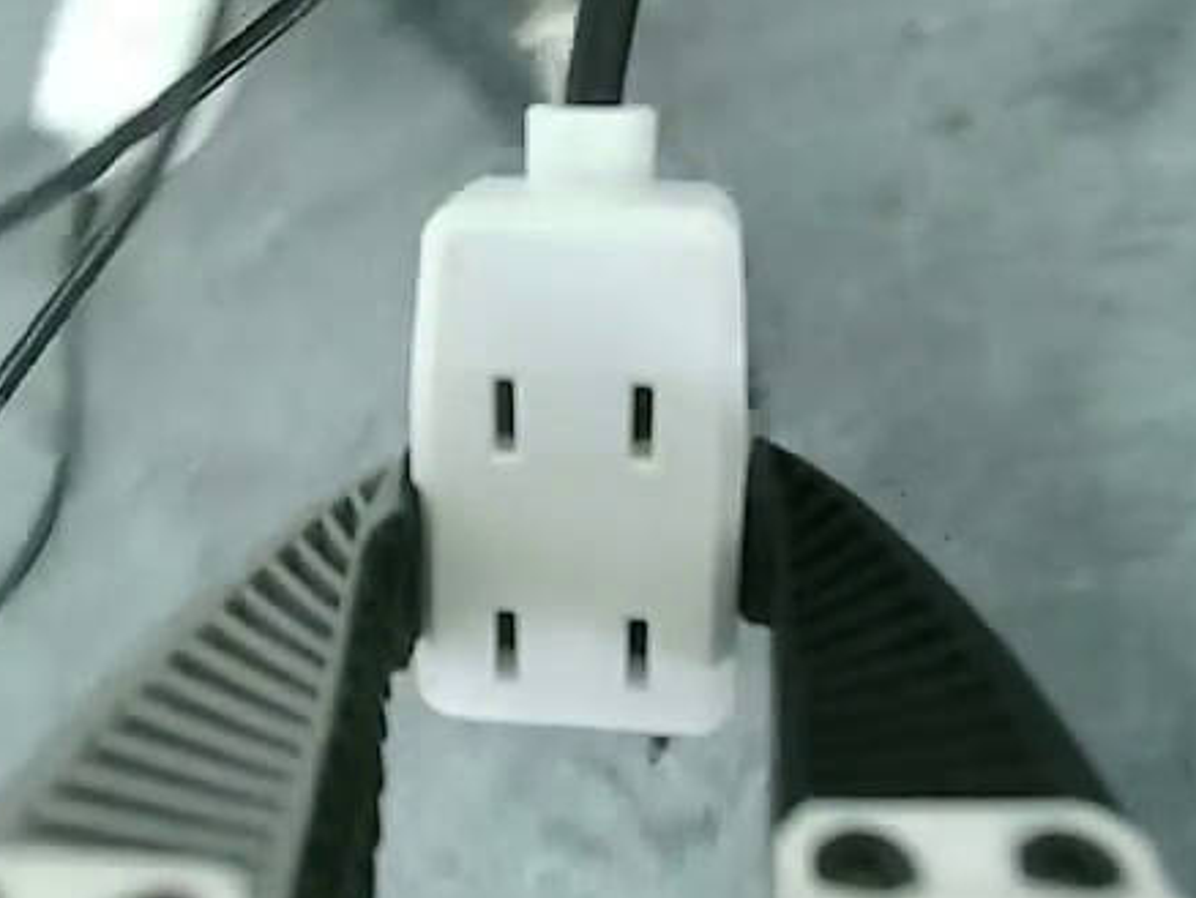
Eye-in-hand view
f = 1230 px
What's the real length of the white outlet socket, longest dimension?
~6.1 centimeters
For a 1 centimeter opening, is the white outlet socket narrow enough?
No
i need the depth for the white outlet socket
~11.8 centimeters
